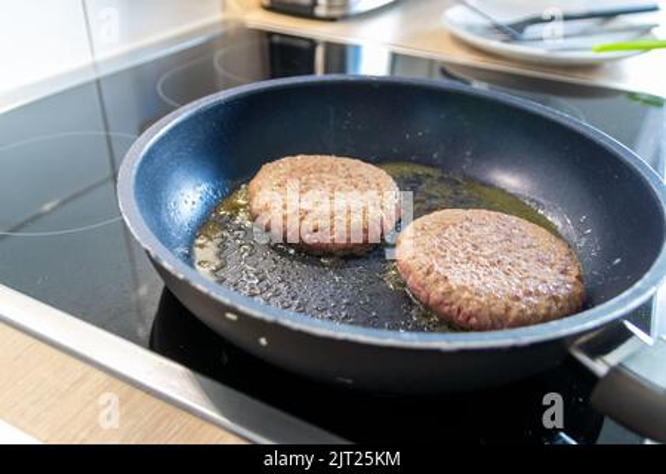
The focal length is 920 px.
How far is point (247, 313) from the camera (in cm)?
36.8
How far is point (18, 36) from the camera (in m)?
0.64
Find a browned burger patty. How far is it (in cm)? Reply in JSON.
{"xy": [489, 270], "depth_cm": 47.2}
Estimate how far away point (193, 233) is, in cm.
51.2
